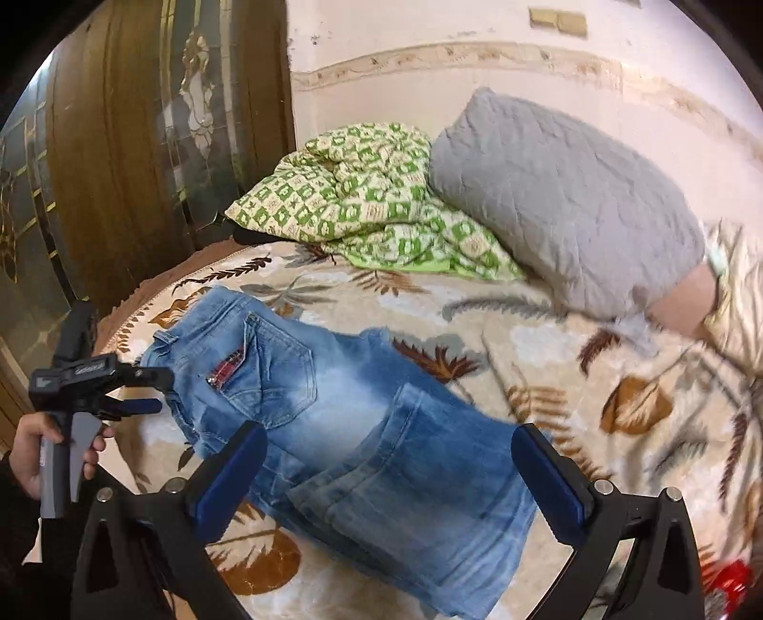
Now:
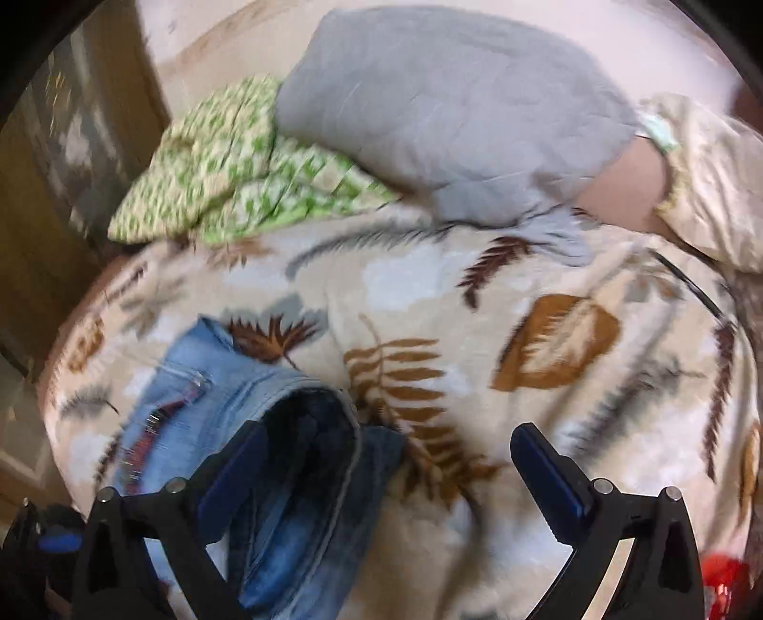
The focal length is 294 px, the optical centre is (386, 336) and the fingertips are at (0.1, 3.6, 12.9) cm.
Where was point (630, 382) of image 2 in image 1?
[676, 441]
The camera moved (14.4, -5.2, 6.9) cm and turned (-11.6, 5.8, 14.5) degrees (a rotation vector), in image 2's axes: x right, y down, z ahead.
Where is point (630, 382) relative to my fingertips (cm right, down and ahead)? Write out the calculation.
In image 1: (676, 441)
Lens distortion: too large to triangulate
Depth by eye ≈ 19.3 cm
Right of the camera ≈ 21.8 cm
Down from the camera ≈ 4.2 cm
Offset = (right, down, depth) - fingertips = (21.8, 4.2, 19.3) - (0.1, 3.6, 12.9) = (21.7, 0.6, 6.4) cm
Between the fingers? no
